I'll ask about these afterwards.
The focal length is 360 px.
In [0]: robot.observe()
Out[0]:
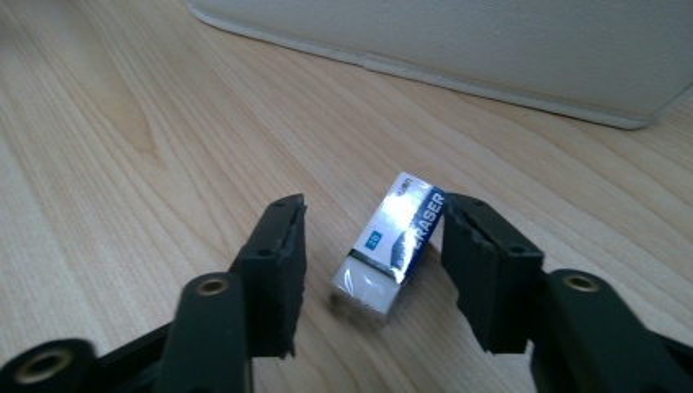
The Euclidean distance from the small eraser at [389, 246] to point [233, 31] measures 5 inches.
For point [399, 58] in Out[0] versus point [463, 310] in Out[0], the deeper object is point [399, 58] in Out[0].
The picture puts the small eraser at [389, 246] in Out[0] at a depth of 4 inches.
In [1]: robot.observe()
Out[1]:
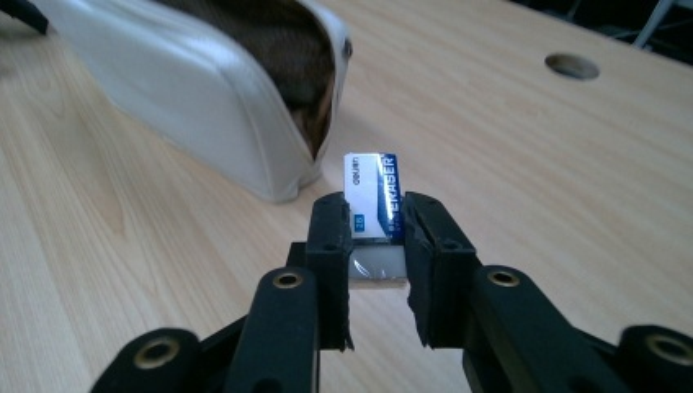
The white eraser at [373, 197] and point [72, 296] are 7 inches apart.
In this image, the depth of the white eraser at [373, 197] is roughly 4 inches.
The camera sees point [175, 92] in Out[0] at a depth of 6 inches.
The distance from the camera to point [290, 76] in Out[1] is 8 inches.
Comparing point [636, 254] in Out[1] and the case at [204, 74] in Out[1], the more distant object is point [636, 254] in Out[1].
